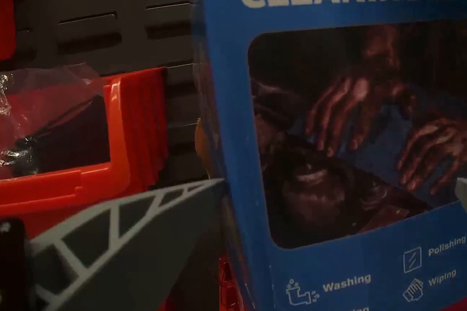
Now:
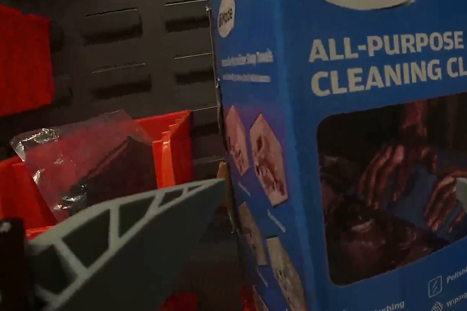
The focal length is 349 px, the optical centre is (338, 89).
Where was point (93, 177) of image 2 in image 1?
[46, 135]
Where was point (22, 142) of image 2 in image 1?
out of view
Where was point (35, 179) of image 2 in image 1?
out of view
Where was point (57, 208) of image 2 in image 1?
out of view
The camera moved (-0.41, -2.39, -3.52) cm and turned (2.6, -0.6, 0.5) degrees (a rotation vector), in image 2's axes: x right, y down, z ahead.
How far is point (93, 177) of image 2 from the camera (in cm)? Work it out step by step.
Same point in image 1: (46, 135)
Lens distortion: too large to triangulate
Depth by eye ≈ 20.6 cm
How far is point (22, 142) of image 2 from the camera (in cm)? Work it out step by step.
Same point in image 1: out of view, so can't triangulate
Depth by eye ≈ 18.0 cm
